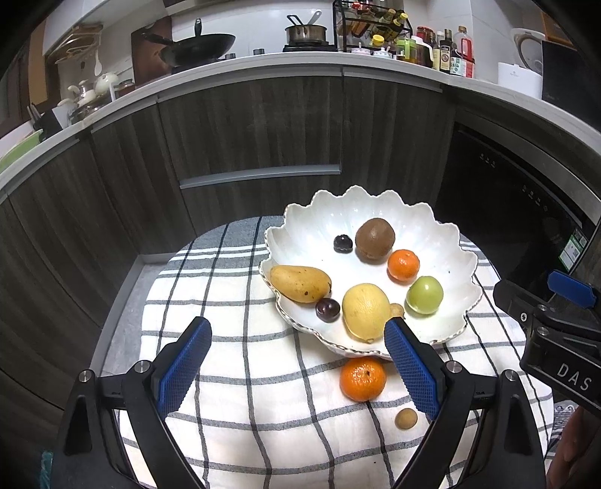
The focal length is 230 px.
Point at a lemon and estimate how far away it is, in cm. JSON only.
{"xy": [365, 312], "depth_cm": 22.4}
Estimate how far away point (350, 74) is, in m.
0.52
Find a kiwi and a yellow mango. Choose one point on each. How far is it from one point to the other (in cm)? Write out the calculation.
Kiwi: at (375, 238), depth ≈ 31.1 cm
Yellow mango: at (299, 283), depth ≈ 25.5 cm
Offset in the image plane ≈ 11.9 cm
Depth offset = 31.1 - 25.5 = 5.6 cm
Distance = sqrt(offset in the image plane^2 + depth offset^2) = sqrt(11.9^2 + 5.6^2) = 13.2 cm
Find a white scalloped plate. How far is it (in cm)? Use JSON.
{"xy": [312, 229], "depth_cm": 35.5}
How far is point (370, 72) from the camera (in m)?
0.51
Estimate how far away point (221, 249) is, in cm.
38.3
